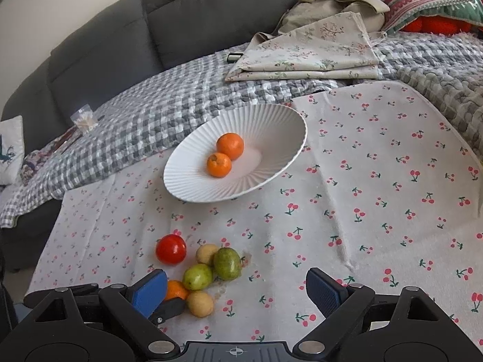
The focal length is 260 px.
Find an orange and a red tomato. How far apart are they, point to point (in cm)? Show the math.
Orange: pixel (175, 289), depth ≈ 25.0 cm
Red tomato: pixel (170, 249), depth ≈ 29.3 cm
Gap across the image ≈ 3.8 cm
Depth gap = 29.3 − 25.0 = 4.3 cm
Distance = √(gap across the image² + depth gap²) = √(3.8² + 4.3²) = 5.7 cm
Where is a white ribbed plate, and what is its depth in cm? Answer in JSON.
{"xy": [281, 127], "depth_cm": 36.1}
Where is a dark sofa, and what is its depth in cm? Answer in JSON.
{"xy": [202, 11], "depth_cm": 71.0}
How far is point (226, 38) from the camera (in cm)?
75.5
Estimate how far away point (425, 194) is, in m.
0.226
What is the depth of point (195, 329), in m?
0.239
